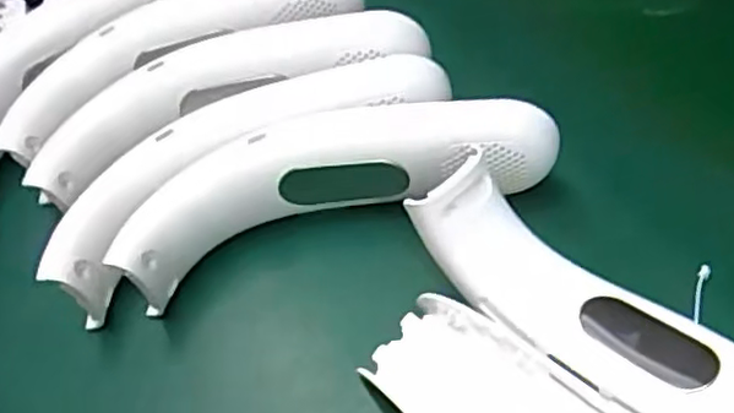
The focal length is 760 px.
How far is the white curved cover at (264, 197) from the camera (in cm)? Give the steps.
Edge pixels: (107, 263), (550, 114)
Actual size ≈ 21.3 cm
Apparent size = √((550 - 107)² + (263 - 114)²) = 467 px
Distance = focal length · actual size / apparent size = 760 · 21.3 / 467 = 34.7 cm
